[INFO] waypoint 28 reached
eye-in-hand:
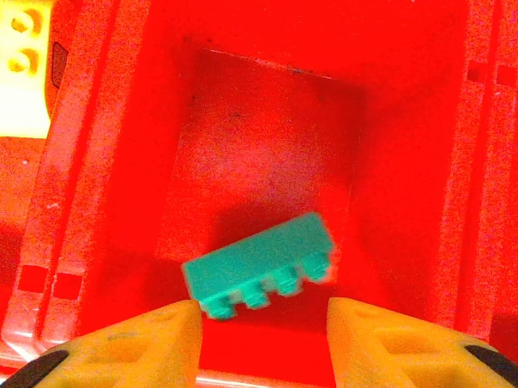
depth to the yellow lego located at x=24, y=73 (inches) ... 5
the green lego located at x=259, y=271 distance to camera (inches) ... 5
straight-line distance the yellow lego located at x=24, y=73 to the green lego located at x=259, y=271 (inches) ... 5
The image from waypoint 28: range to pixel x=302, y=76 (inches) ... 7
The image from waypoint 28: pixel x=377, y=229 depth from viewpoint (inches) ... 5
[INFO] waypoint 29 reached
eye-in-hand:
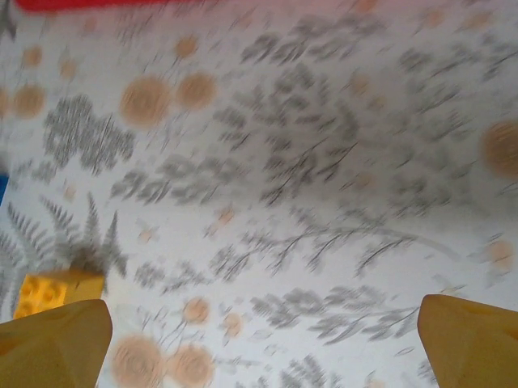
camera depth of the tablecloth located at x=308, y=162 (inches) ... 9
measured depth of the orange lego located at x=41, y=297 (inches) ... 8
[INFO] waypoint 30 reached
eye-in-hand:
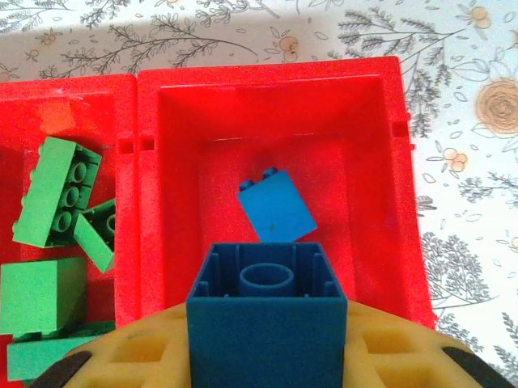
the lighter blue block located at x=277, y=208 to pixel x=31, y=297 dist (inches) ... 6
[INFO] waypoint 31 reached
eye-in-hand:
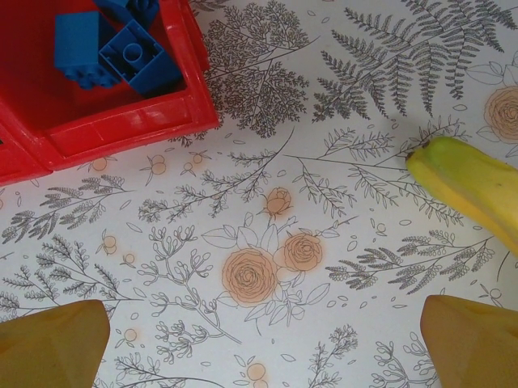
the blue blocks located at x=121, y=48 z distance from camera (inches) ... 8
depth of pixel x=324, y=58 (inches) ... 9
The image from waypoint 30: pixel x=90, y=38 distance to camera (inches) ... 9
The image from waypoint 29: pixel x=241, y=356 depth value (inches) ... 8
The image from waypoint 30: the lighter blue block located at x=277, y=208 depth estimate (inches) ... 7
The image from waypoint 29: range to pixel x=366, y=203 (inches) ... 8
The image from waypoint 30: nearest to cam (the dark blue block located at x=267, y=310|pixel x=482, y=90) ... dark blue block located at x=267, y=310
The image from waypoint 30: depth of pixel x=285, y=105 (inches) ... 6
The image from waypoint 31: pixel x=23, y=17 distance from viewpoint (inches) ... 8
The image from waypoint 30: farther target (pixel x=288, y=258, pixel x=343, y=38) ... pixel x=343, y=38
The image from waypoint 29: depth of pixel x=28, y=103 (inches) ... 10
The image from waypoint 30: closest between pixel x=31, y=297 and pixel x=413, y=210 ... pixel x=413, y=210
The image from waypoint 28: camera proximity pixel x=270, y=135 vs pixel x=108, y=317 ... pixel x=108, y=317
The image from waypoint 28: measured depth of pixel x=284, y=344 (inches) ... 6
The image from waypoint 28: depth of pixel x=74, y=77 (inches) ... 4
